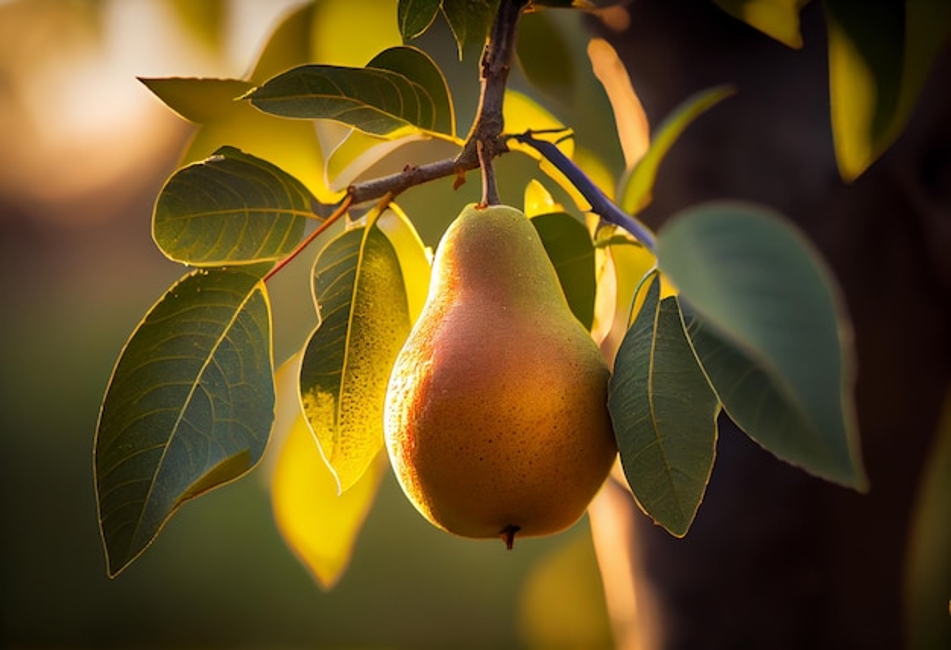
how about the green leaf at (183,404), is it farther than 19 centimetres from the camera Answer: yes
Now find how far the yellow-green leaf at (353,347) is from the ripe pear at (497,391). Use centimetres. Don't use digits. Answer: seven centimetres
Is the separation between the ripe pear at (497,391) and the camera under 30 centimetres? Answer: no
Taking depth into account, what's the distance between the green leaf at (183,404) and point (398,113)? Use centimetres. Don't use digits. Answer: eleven centimetres
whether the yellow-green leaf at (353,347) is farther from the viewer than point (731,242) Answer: yes
